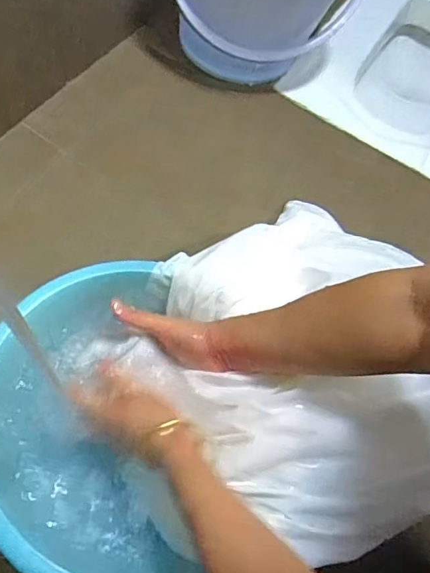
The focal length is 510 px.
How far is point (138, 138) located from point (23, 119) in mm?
187

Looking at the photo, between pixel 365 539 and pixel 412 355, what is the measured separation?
228 millimetres

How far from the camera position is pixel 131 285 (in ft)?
1.913

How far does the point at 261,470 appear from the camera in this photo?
49.2cm

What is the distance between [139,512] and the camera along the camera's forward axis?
531 millimetres

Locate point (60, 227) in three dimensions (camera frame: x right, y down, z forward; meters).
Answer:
(-0.238, -0.089, 0.753)

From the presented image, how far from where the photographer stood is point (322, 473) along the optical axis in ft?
1.626

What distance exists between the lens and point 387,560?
59.6 cm

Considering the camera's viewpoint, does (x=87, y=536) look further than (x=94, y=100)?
No

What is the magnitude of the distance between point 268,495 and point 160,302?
0.786 feet

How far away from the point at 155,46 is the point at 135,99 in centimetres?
12.6

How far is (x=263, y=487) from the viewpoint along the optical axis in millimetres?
490

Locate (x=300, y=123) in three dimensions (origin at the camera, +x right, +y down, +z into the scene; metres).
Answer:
(0.144, -0.286, 0.936)

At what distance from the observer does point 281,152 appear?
90.0 centimetres

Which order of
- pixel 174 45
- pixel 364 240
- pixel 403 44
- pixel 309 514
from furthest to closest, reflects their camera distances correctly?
pixel 403 44
pixel 174 45
pixel 364 240
pixel 309 514

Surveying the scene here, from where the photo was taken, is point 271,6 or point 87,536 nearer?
point 87,536

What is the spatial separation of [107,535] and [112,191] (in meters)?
0.503

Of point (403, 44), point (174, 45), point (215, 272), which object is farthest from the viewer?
point (403, 44)

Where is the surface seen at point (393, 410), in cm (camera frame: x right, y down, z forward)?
(17.0, 12.3, 52.3)

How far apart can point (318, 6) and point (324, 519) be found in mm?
716

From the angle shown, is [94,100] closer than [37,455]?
No

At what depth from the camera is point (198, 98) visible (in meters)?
0.911

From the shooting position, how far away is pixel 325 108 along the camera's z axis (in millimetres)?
977
